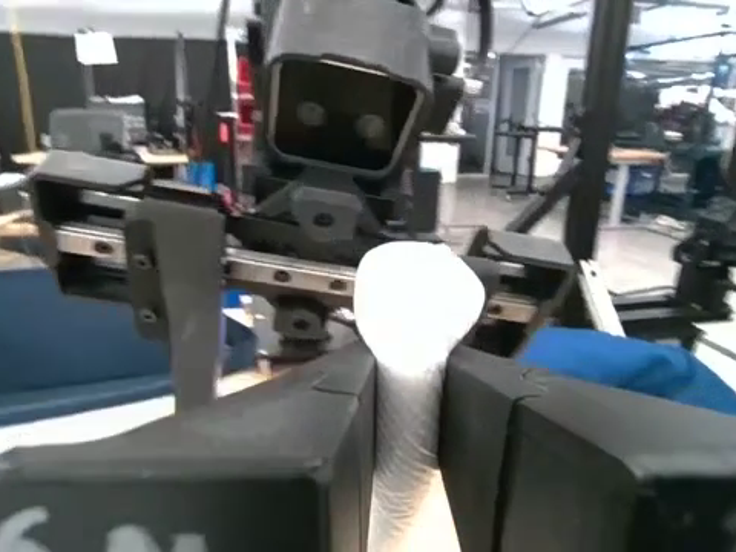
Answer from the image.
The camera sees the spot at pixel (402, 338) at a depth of 0.1 meters.
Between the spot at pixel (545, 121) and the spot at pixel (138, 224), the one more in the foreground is the spot at pixel (138, 224).
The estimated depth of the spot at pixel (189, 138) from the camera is 3.8 meters.
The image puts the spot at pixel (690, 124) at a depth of 4.8 meters.
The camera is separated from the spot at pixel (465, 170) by 4.9 meters.
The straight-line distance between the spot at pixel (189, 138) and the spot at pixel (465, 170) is 2.6 meters.
